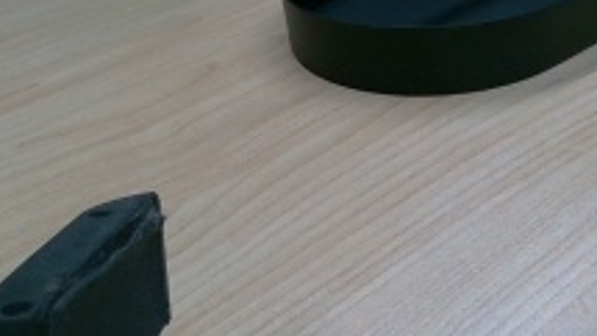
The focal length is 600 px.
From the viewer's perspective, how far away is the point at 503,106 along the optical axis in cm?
23.9

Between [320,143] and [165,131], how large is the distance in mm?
71

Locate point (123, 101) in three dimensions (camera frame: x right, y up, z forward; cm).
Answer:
(-8.3, 3.1, 29.5)

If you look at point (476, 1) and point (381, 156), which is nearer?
point (381, 156)

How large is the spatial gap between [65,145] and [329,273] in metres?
0.148

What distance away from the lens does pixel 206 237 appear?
0.205m

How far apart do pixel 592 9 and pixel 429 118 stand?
0.089 meters

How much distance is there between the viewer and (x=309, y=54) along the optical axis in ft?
0.933

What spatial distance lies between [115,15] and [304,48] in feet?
0.530

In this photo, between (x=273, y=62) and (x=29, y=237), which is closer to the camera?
(x=29, y=237)

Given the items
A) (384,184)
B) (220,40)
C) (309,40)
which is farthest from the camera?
(220,40)

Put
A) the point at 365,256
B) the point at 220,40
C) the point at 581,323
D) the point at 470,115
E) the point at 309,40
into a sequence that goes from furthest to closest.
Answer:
the point at 220,40 > the point at 309,40 > the point at 470,115 > the point at 365,256 > the point at 581,323

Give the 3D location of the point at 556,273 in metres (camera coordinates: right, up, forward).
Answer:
(0.074, -0.030, 0.167)

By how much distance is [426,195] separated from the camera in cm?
20.3

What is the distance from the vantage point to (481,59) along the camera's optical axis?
244mm

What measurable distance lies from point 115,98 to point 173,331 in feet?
0.514

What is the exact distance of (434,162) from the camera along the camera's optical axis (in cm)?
21.8

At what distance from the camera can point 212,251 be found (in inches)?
7.84

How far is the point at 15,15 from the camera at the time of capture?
418 mm

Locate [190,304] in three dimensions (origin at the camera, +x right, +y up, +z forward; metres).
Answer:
(-0.032, -0.041, 0.182)

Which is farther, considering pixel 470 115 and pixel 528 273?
pixel 470 115

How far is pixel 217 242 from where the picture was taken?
202mm
